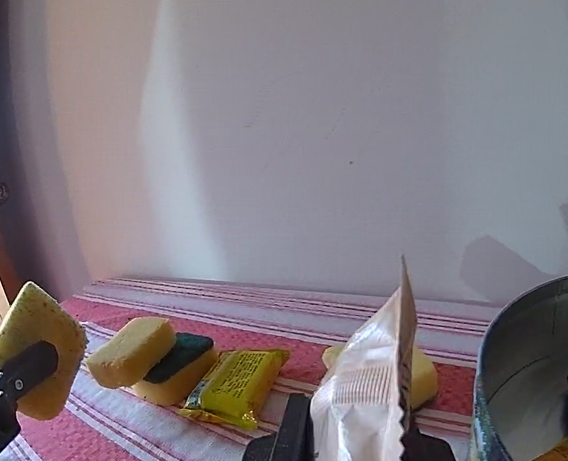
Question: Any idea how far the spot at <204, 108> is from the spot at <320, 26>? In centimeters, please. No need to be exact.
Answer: approx. 17 centimeters

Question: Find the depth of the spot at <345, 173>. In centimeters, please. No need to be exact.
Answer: approx. 40 centimeters

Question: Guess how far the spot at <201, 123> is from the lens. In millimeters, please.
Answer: approx. 472 millimeters

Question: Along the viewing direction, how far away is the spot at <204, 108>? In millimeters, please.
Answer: approx. 464 millimeters

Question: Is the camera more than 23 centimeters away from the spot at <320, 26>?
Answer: yes

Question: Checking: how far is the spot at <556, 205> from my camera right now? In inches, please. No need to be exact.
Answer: approx. 12 inches

